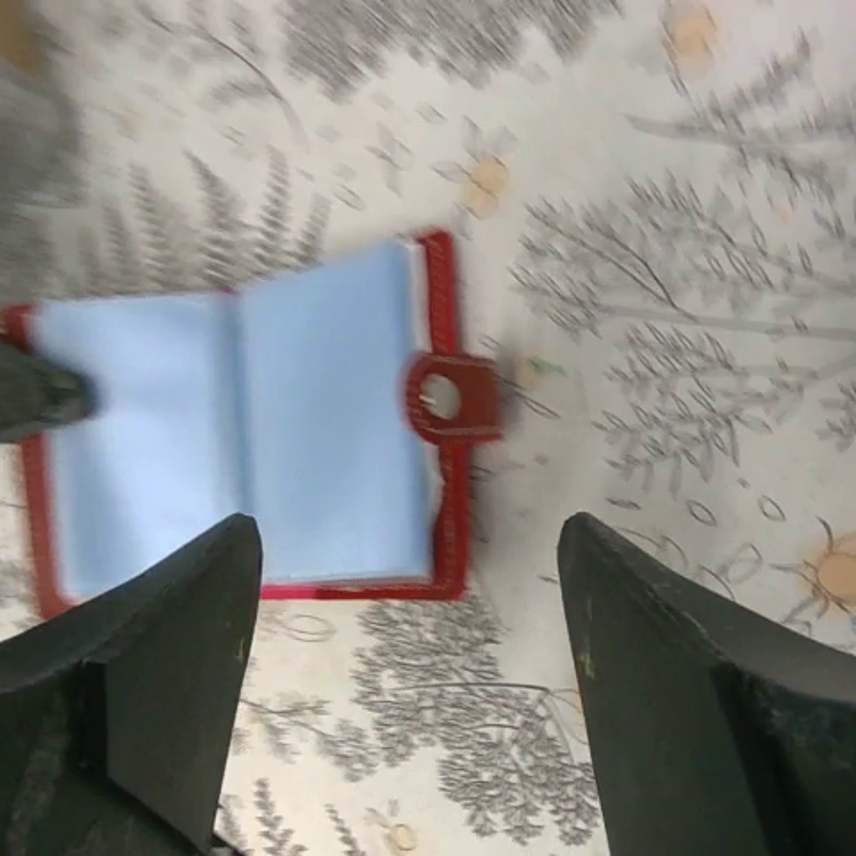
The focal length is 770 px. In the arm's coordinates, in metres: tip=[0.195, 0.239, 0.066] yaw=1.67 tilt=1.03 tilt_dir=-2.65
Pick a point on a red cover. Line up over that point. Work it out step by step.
Red cover: at (453, 477)
Where the gripper would land: (546, 512)
Error right in the image ≈ -0.022 m
Error up in the image ≈ 0.009 m
Image right, in the arm's axes = (cos(yaw), sin(yaw)) = (cos(1.67), sin(1.67)) = (-0.099, 0.995)
Image up, in the arm's axes = (-sin(yaw), cos(yaw)) = (-0.995, -0.099)
Move = error right * image right + error up * image up = -0.022 * (-0.099, 0.995) + 0.009 * (-0.995, -0.099) = (-0.007, -0.023) m
New position = tip + move = (0.195, 0.239) + (-0.007, -0.023) = (0.188, 0.216) m
Length of the move = sqrt((-0.007)^2 + (-0.023)^2) = 0.024 m
Lined up to begin with (within 0.02 m)? 0.024 >= 0.02, so no
